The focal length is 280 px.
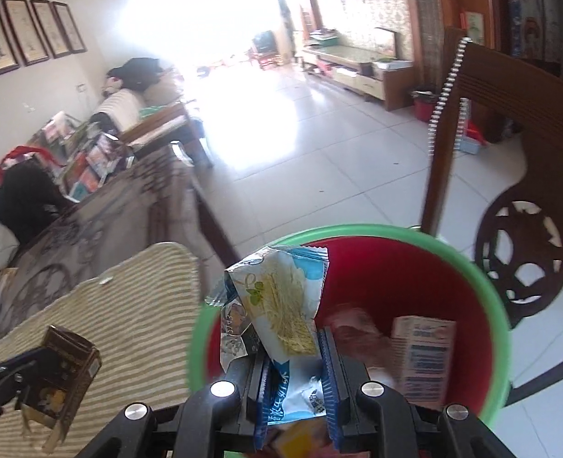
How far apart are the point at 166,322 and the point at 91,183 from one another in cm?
139.7

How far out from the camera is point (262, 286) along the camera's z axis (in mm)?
105

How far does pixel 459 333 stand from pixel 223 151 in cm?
232.8

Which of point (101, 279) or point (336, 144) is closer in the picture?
point (101, 279)

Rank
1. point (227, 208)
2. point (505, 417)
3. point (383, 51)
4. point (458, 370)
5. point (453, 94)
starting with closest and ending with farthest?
1. point (458, 370)
2. point (453, 94)
3. point (505, 417)
4. point (227, 208)
5. point (383, 51)

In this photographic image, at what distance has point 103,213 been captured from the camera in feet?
1.830

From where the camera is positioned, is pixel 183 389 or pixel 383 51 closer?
pixel 183 389

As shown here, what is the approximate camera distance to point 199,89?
410.4cm

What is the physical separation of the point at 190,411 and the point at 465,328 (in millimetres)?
234

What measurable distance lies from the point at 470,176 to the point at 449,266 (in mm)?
1572

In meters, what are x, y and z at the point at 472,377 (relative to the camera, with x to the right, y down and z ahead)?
(0.154, 0.114, 0.164)

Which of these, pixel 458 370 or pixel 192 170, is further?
pixel 192 170

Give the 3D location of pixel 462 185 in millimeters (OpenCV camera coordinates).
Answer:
(1012, -279, 1353)

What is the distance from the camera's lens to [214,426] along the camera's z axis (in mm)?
58

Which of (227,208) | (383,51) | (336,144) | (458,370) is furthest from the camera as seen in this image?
(383,51)

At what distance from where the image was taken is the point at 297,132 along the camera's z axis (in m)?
2.210

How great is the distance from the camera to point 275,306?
0.102 metres

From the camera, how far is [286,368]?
0.091 meters

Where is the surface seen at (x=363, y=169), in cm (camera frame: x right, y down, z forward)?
(49.2, -36.9, 164.1)

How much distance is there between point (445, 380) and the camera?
0.197m

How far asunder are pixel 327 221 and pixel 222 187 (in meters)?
0.841

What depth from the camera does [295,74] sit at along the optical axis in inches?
145.30

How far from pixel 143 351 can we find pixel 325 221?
120.9 centimetres
